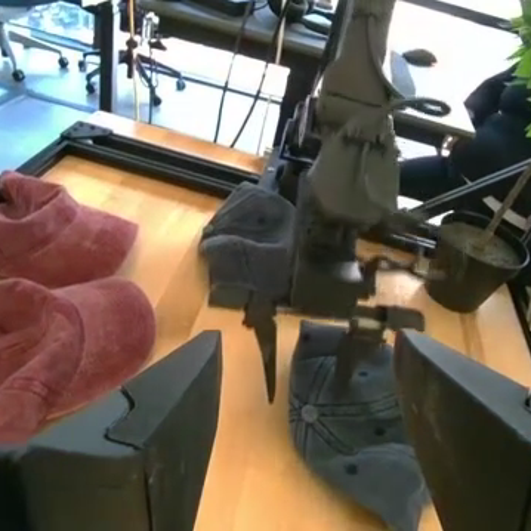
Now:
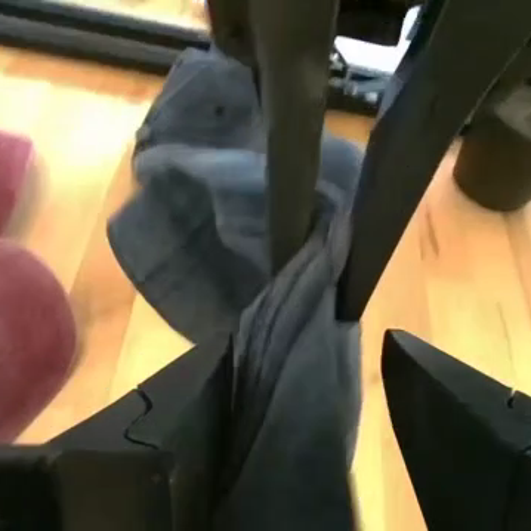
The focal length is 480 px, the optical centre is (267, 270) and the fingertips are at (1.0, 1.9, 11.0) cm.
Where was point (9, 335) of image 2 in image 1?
[119, 325]
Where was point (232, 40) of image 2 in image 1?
[275, 178]
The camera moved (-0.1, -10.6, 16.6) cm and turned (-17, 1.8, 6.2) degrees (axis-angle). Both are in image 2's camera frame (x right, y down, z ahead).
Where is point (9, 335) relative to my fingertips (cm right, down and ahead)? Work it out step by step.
Same point in image 1: (119, 325)
Lens distortion: small
Without the rotation = (119, 325) rotated by (17, -1.8, -6.2) degrees = (101, 198)
Disparity in y = 198 - 335 = -137 px
Pixels from centre = 198 - 270 = -72 px
Depth = (focal length * move down - pixels from centre * move ahead) / disparity = (480 * (-10.6) - (-72) * 16.6) / (-137) = (-5088 - (-1195.2)) / (-137) = -3892.8 / (-137) = 28.4 cm
Right of the camera = (x - centre x) * depth / focal length = (9 - 267) * 28.4 / 480 = -15.3 cm
Down from the camera = (y - centre y) * depth / focal length = (335 - 270) * 28.4 / 480 = 3.8 cm
Offset = (right, down, depth) - fingertips = (-15.3, 3.8, 28.4) - (1.0, 1.9, 11.0) = (-16.3, 1.9, 17.4) cm
Between the fingers? no
